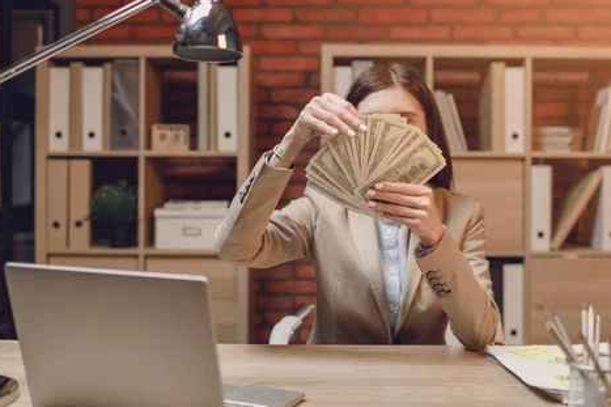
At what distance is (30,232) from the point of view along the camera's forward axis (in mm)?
2989

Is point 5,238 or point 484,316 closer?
point 484,316

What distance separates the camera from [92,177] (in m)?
2.66

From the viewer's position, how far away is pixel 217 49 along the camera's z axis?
1.11 meters

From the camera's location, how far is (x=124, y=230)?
2.64 metres

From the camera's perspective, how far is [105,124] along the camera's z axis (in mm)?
2635

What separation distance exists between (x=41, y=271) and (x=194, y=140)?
2.13 meters

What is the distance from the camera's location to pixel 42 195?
8.62 ft

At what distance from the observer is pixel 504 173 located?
255cm

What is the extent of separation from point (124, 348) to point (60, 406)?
19 cm

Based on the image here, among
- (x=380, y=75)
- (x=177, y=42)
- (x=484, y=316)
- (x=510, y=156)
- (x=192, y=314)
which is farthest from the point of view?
(x=510, y=156)

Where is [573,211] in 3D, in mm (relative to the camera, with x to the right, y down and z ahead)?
(1059, 31, 2552)

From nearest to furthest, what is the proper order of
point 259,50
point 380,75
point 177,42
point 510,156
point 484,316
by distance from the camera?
point 177,42 → point 484,316 → point 380,75 → point 510,156 → point 259,50

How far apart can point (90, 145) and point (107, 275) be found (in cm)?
192

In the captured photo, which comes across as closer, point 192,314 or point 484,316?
point 192,314

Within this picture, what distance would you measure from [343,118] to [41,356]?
0.72 meters

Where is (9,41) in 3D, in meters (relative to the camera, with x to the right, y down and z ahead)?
(-1.16, -0.64, 2.62)

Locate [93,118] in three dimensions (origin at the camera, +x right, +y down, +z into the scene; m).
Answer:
(-0.84, -0.34, 2.63)

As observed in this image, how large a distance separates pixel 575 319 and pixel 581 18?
1.36 m

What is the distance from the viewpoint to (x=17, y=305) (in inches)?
36.5

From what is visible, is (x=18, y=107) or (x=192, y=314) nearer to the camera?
(x=192, y=314)

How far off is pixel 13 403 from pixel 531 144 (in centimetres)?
216

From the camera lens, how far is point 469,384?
3.64 ft
